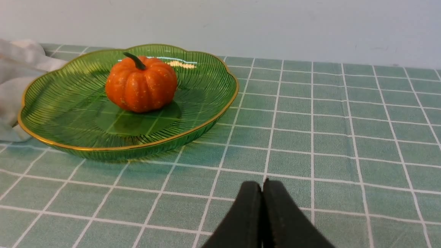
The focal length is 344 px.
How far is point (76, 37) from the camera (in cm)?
60.6
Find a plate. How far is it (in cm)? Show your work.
Position in the image: (126, 150)
Endpoints: (18, 117), (238, 91)
Size in the image = √((238 - 18)² + (117 - 91)²) = 222 px
Real size ≈ 23.6 cm
Distance from the camera = focal length · real size / size in the image = 344 · 23.6 / 222 = 36.6 cm
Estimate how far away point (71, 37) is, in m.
0.61
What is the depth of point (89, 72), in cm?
48.0
